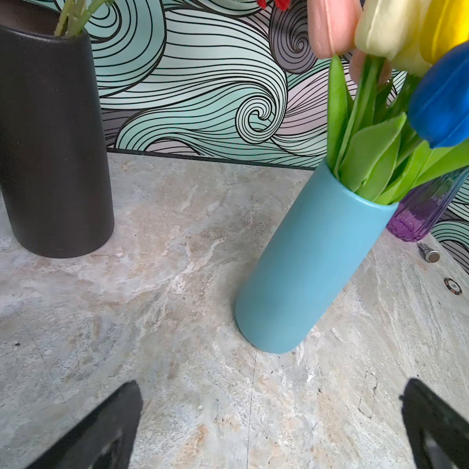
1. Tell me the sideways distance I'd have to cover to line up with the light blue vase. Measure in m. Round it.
right by 0.03 m
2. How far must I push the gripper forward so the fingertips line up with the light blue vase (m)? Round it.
roughly 0.14 m
